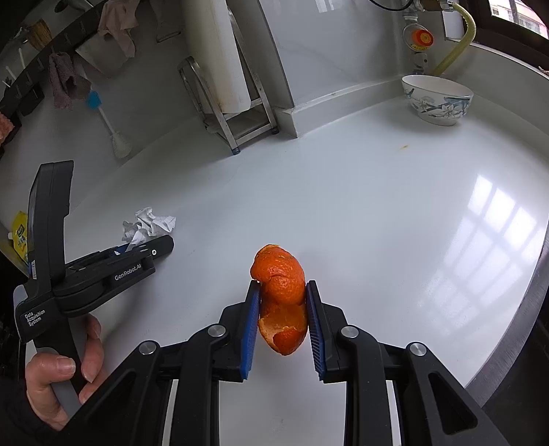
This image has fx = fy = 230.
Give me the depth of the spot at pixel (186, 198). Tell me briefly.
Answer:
About 29.1 cm from the camera.
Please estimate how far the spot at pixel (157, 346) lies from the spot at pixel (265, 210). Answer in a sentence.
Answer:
They're about 17.2 cm apart.
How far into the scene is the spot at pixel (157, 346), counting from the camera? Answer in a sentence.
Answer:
Its depth is about 6.5 cm.
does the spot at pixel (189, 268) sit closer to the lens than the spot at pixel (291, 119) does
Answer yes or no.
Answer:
yes
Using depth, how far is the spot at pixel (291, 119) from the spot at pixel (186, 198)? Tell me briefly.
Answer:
Around 17.9 cm, point to point.
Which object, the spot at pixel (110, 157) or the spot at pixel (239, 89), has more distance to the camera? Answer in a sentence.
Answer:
The spot at pixel (110, 157) is deeper.
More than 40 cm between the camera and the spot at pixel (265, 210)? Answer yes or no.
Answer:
no
